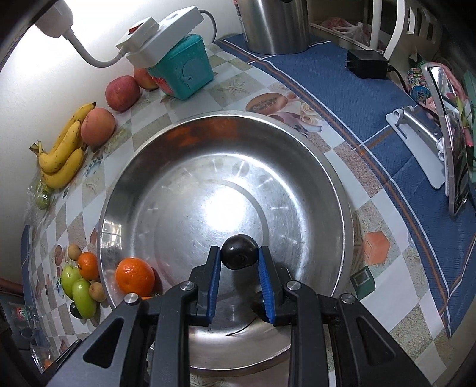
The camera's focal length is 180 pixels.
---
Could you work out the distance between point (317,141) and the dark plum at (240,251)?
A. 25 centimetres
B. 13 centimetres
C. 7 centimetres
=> B.
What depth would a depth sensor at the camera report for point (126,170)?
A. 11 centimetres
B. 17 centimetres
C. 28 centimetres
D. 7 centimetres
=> B.
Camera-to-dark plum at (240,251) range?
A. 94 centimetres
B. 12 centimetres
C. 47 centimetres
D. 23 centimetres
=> B.
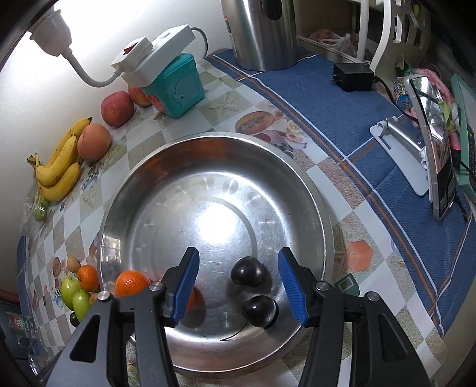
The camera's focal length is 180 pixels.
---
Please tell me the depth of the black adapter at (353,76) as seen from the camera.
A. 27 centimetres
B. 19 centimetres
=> B.
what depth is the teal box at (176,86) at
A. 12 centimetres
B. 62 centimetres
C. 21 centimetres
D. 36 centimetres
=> C.
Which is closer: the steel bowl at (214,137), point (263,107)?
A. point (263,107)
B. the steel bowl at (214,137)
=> B.
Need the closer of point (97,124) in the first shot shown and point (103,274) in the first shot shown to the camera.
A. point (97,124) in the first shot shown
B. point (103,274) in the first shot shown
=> B.
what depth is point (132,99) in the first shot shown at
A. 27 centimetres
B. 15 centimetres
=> A.
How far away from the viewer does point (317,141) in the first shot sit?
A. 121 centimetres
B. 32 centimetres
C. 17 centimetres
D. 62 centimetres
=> C.
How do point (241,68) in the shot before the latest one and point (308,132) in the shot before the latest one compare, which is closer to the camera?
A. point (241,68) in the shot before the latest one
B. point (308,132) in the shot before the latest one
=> B.
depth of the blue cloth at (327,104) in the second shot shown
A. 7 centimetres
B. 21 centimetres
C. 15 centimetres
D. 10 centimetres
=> B.
